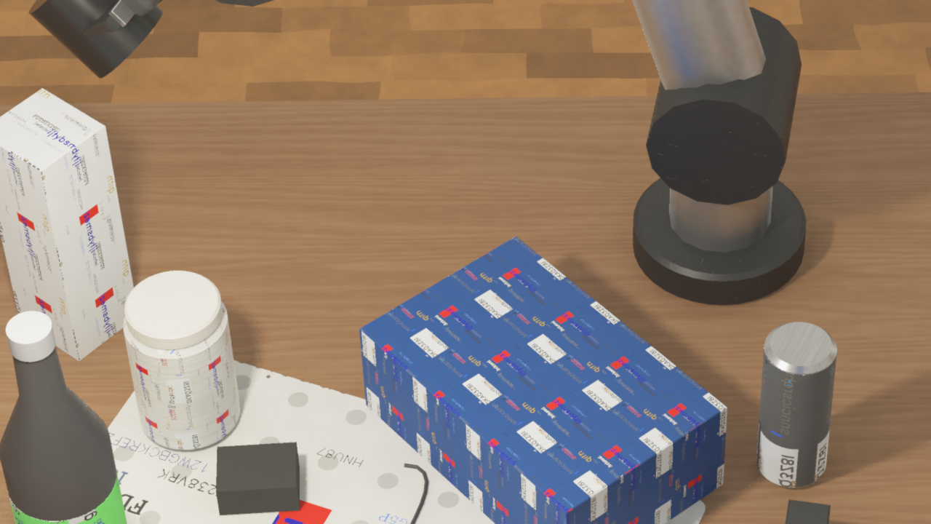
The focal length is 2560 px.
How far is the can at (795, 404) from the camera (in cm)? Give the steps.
Real size ~ 5.3 cm
Endpoints: (760, 402), (832, 407)
Size in the image = sqrt((832 - 760)**2 + (407 - 402)**2) = 72 px
Depth = focal length * real size / size in the image = 2560 * 5.3 / 72 = 188.4 cm
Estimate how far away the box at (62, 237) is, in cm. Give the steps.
Real size ~ 22.5 cm
Endpoints: (37, 92), (83, 356)
Size in the image = sqrt((83 - 37)**2 + (356 - 92)**2) = 268 px
Depth = focal length * real size / size in the image = 2560 * 22.5 / 268 = 214.9 cm
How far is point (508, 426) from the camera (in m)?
1.881
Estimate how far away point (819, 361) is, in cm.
185.5
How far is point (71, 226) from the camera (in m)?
1.981
